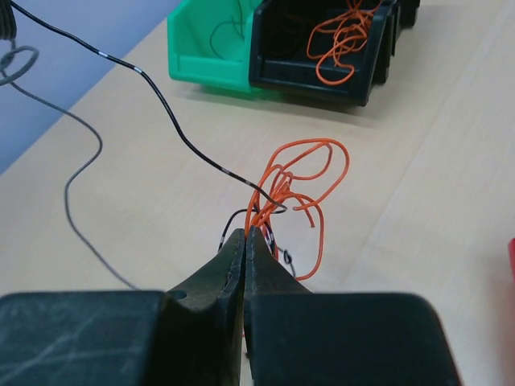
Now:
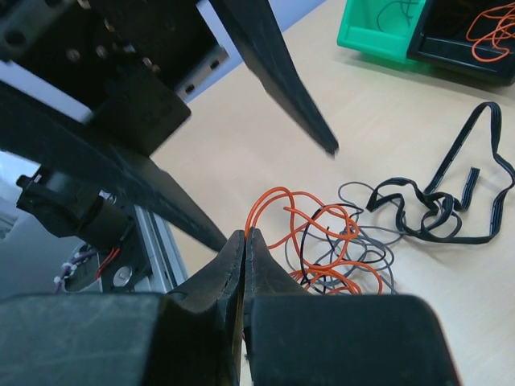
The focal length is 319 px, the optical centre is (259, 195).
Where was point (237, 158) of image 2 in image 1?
[70, 250]
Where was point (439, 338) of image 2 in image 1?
on the gripper
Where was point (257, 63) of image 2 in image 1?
moved
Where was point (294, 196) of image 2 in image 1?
hidden
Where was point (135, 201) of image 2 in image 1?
moved
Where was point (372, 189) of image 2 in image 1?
hidden
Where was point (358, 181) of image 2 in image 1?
hidden
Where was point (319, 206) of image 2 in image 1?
hidden
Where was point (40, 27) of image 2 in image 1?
out of view
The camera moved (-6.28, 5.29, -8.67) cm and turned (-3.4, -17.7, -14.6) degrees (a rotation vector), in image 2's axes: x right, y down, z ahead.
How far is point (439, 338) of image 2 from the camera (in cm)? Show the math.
In image 1: it moves with the camera, so can't triangulate
Depth ≈ 3.1 cm
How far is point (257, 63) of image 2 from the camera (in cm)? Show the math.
In image 1: it moved, so can't triangulate
Depth ≈ 14.1 cm
